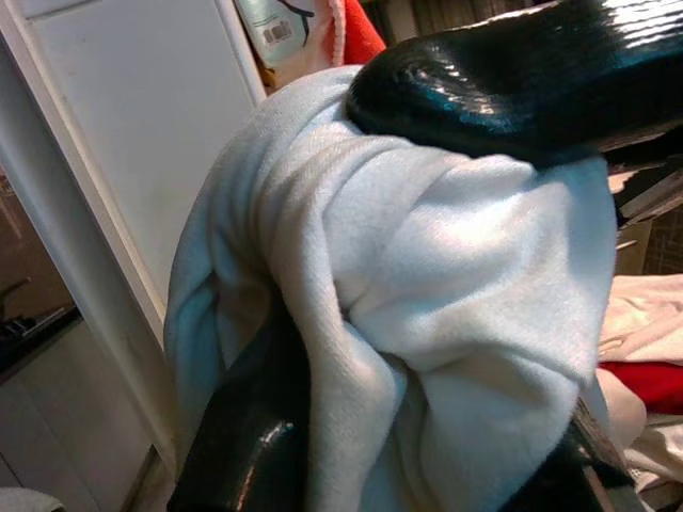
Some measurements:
Distance of the spot at column 608, row 36 relative to the spot at column 118, row 64 (centimeters)? 33.8 cm
How big is the depth gap between the spot at column 118, row 64 and the spot at column 498, row 68 (centimeters)? 24.4 cm
Tell me the distance between the camera and the spot at column 608, row 36. In centimeters, please. 6.5 cm
What depth would a depth sensor at the camera report for the spot at column 91, row 100 (centimeters)? 31.2 cm
How far is the spot at column 91, row 100 to the spot at column 122, row 98 (centimeters)? 2.1 cm
Give the depth of the spot at column 122, row 98 relative to the camera. In centimeters, please. 31.6 cm
What depth would a depth sensor at the camera report for the spot at column 270, row 169 (centimeters)? 7.4 cm
